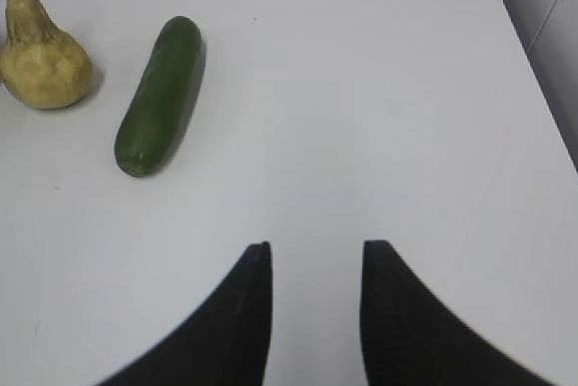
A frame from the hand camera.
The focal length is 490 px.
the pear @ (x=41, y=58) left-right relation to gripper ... left
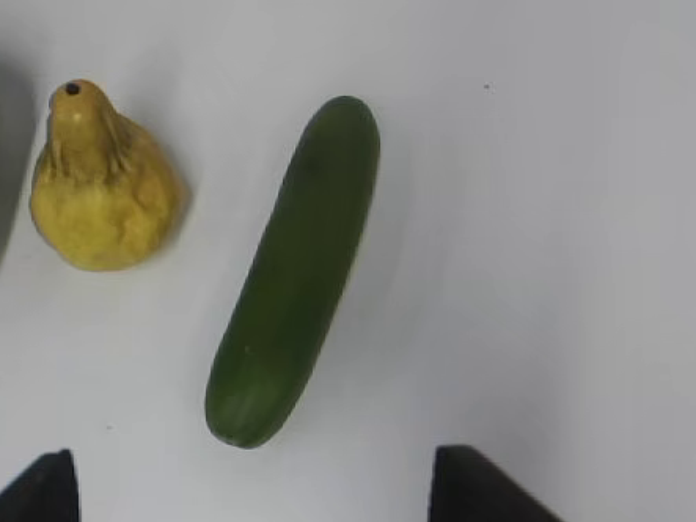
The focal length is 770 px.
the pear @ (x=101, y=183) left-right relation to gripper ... left
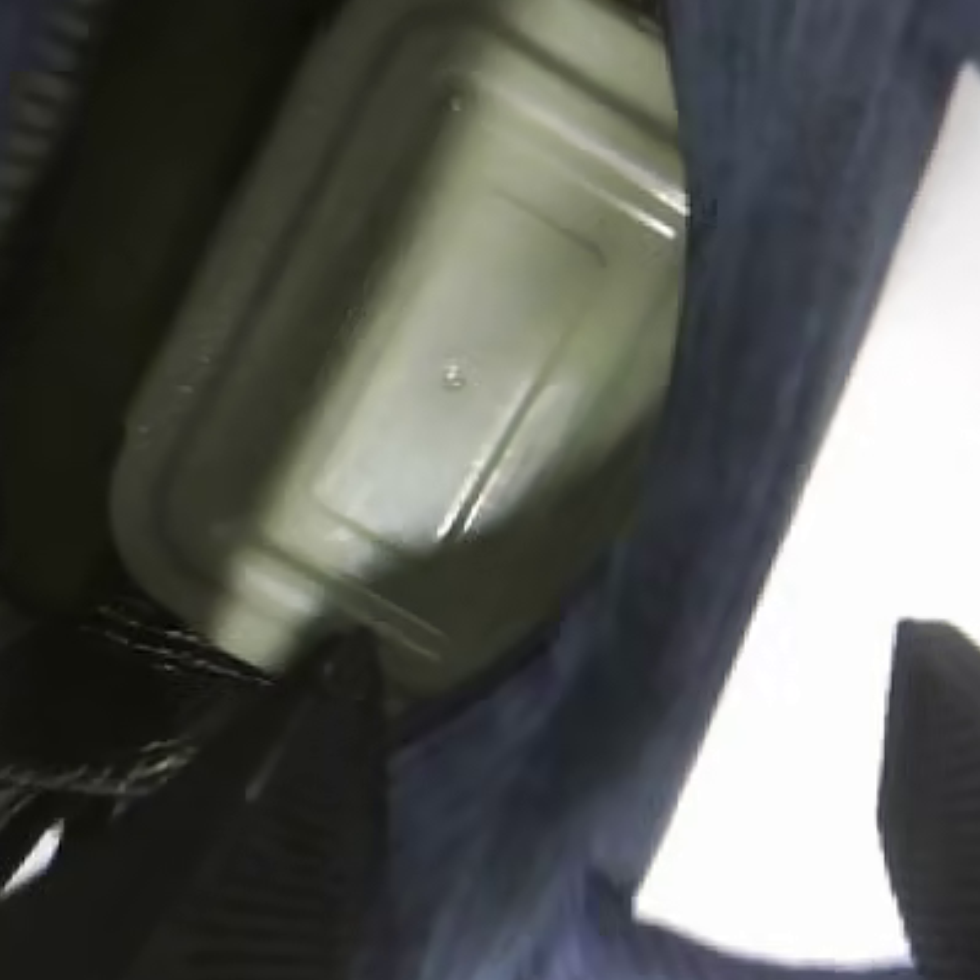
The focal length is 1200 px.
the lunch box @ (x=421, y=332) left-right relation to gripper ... left
